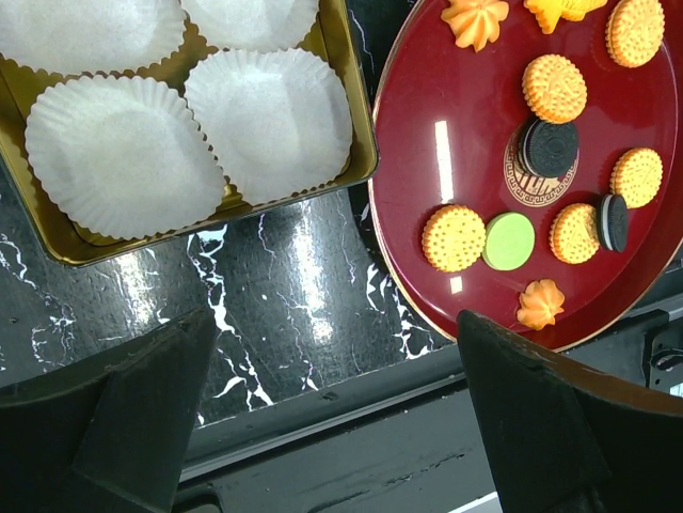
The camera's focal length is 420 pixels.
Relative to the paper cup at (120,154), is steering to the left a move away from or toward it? toward
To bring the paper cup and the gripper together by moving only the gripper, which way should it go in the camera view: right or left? left
